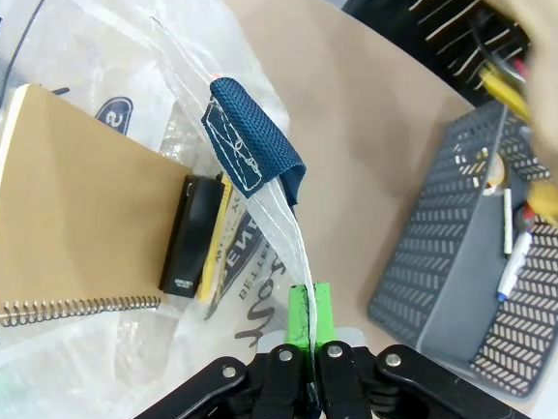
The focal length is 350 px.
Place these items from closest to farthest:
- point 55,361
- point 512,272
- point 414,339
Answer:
point 414,339, point 55,361, point 512,272

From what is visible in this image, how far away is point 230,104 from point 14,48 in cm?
42.8

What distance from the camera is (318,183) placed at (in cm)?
37.5

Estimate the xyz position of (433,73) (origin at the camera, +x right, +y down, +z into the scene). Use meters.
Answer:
(0.218, -0.193, 0.441)

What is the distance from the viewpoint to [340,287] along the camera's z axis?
37.0 centimetres

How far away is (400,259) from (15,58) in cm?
53.7

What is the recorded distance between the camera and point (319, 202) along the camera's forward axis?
0.37 metres

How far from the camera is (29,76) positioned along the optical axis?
0.34 meters

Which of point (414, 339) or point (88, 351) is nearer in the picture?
point (414, 339)

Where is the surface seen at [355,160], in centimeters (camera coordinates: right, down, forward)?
(8.5, -5.5, 38.3)

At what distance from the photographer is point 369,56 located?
0.40 meters

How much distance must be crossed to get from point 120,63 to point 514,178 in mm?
522

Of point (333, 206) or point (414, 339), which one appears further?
point (333, 206)

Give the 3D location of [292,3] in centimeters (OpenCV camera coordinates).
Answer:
(1.9, -26.0, 39.3)

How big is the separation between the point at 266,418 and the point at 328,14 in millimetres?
442

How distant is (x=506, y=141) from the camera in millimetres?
364

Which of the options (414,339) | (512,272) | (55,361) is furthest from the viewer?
(512,272)

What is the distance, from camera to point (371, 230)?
1.247 feet

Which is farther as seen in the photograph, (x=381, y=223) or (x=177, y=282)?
(x=381, y=223)

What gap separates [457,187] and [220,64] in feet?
0.93

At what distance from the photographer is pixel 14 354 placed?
0.31 metres

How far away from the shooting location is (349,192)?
14.94 inches

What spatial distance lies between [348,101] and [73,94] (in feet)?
1.05
